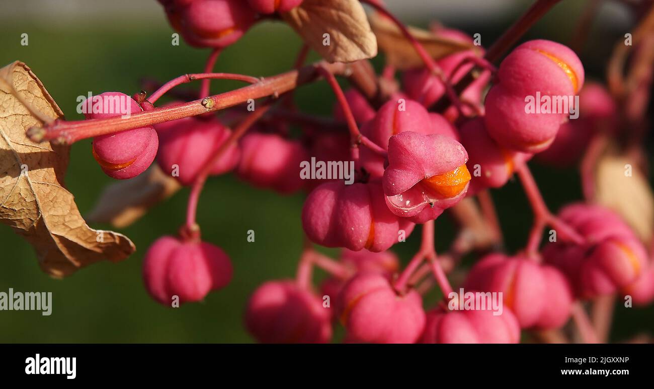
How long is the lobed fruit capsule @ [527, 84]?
1.6 cm
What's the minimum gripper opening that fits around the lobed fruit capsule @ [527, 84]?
1.1 cm
